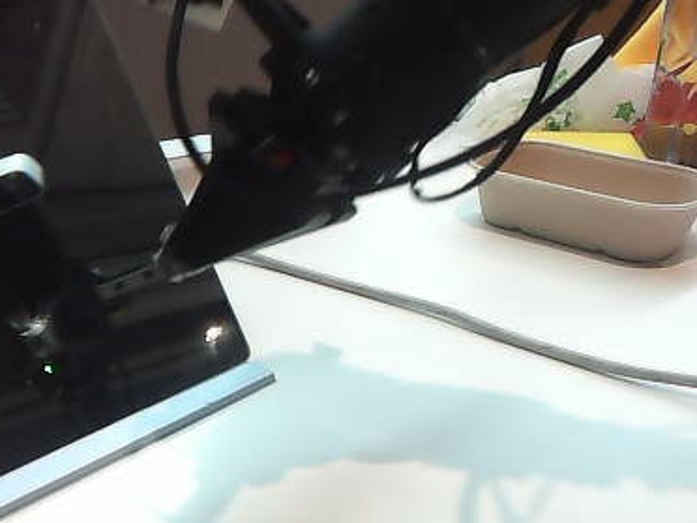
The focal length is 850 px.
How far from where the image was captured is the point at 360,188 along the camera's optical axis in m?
0.33

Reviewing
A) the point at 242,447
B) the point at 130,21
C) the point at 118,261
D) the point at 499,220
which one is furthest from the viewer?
the point at 130,21

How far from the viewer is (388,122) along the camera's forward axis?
1.019 ft

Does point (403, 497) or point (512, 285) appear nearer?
point (403, 497)

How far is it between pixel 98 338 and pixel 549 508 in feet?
0.76

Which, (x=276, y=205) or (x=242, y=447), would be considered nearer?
(x=276, y=205)

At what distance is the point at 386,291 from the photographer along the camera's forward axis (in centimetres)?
55.9

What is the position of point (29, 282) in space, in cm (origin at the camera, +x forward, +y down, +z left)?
(41.3, 1.0, 15.4)

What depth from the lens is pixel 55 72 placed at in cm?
44.8

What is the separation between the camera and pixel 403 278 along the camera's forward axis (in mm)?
585

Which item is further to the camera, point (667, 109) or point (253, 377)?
point (667, 109)

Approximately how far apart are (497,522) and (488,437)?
6.2 cm

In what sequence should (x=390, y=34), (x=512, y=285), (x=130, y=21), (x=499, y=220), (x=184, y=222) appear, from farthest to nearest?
(x=130, y=21) > (x=499, y=220) > (x=512, y=285) > (x=184, y=222) > (x=390, y=34)

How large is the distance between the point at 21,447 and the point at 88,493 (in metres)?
0.04

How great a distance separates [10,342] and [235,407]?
11.2 centimetres

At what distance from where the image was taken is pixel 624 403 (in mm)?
444

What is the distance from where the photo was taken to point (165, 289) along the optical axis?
0.46 meters

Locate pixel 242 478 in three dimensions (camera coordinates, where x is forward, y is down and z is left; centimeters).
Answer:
(37.9, 9.8, 4.8)

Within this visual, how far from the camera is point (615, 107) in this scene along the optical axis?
0.81 meters

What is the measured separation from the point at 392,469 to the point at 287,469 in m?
0.05

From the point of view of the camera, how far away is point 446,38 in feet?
0.98

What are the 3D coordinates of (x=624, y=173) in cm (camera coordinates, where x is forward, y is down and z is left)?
(68.8, -7.0, -22.2)

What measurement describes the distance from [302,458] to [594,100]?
1.818ft
